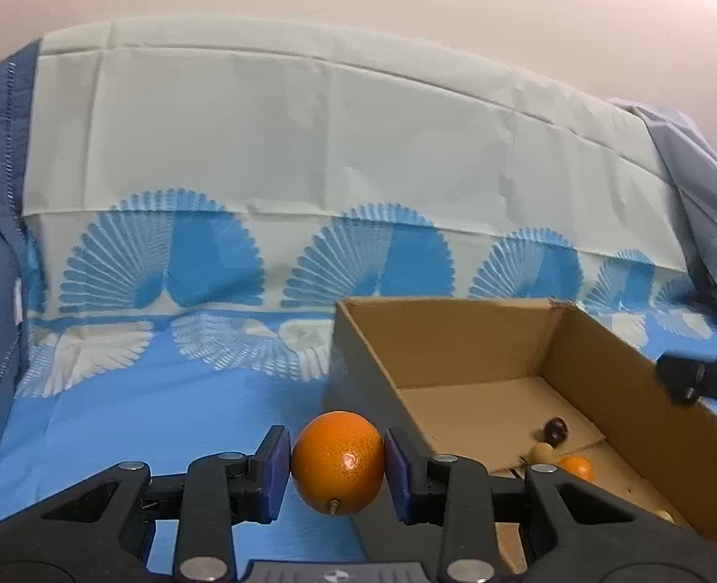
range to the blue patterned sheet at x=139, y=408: 405 millimetres.
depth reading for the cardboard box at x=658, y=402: 365 millimetres.
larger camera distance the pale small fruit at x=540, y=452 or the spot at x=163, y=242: The spot at x=163, y=242.
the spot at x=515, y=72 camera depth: 699 millimetres.
